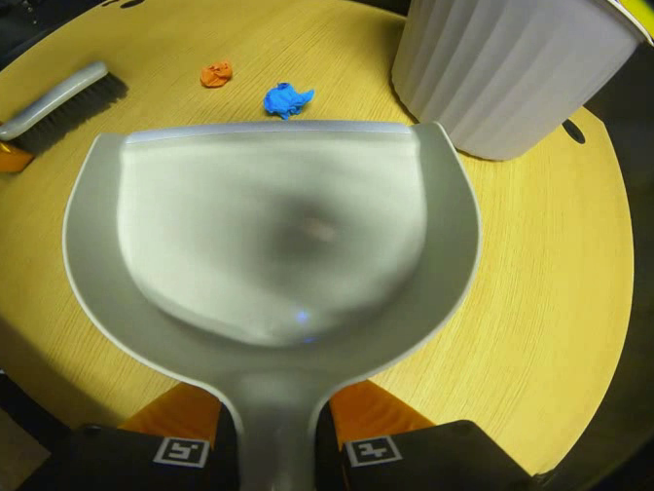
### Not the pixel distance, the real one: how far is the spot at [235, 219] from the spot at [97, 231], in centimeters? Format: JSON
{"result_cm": 8.0}

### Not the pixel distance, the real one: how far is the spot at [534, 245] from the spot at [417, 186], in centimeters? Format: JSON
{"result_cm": 15.4}

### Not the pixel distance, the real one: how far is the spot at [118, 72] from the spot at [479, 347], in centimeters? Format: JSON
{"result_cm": 47.4}

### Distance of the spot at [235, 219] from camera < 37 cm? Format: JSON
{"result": true}

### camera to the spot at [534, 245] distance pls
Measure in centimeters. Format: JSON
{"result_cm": 24.1}

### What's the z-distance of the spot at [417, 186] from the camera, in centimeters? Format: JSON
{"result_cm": 18.5}

